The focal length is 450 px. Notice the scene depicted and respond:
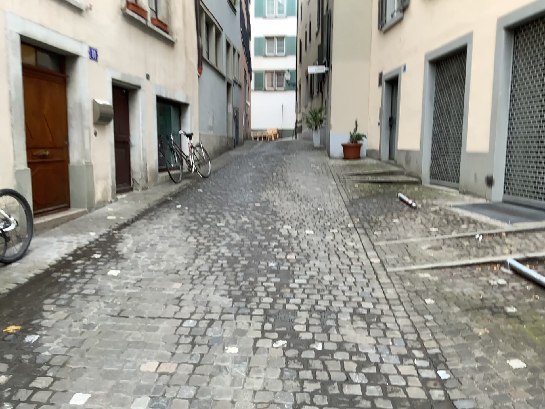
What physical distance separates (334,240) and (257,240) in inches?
32.8

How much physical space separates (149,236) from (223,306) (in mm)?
2031

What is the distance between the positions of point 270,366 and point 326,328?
584 mm

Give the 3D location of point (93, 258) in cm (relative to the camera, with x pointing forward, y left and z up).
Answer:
(424, 164, -50)

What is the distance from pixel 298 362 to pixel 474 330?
120 centimetres

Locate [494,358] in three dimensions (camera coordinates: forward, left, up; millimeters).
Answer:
(2580, -1291, -875)

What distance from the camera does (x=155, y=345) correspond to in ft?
8.98

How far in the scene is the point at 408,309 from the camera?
10.7ft

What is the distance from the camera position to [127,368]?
249 cm

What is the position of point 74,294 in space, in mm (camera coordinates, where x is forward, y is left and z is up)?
(3424, 1468, -677)

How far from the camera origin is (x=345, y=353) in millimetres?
2674

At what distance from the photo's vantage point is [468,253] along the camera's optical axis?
4312 mm

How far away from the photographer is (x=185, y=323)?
300 cm

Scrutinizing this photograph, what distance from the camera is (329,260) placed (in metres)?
4.30

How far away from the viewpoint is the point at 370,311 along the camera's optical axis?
323 cm

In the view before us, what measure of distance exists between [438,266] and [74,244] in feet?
11.7

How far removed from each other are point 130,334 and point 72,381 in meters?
0.52

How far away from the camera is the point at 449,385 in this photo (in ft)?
7.77
